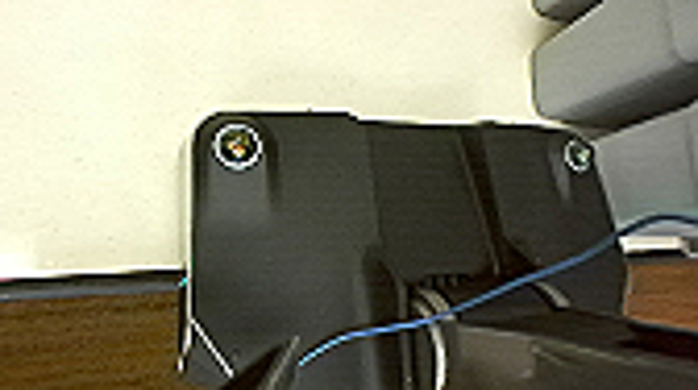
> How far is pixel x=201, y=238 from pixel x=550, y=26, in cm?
Approx. 110.2 cm.
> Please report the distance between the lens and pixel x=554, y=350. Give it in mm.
Approx. 261 mm.
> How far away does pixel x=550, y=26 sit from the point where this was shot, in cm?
Approx. 105.8 cm.
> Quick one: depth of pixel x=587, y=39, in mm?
Approx. 858 mm.
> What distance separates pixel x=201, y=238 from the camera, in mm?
Approx. 418 mm.
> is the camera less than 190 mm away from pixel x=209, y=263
No.
